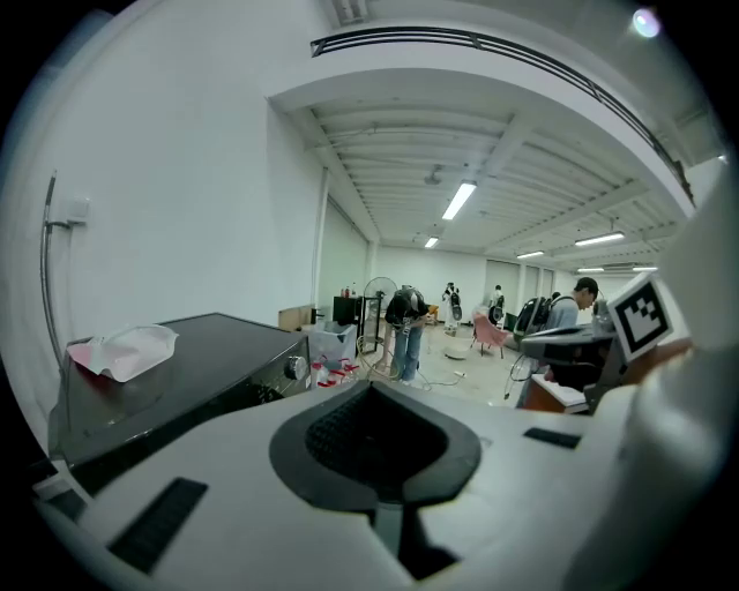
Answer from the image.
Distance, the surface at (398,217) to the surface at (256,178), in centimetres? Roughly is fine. Estimated: 363 centimetres.
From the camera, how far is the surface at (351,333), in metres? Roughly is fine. The camera is 1.83 metres from the surface at (351,333).
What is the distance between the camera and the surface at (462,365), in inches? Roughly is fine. About 112 inches from the camera.
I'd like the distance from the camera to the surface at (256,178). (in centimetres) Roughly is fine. The camera is 100 centimetres from the surface at (256,178).
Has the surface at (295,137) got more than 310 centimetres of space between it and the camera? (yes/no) No
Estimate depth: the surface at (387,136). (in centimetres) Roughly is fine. Roughly 152 centimetres.
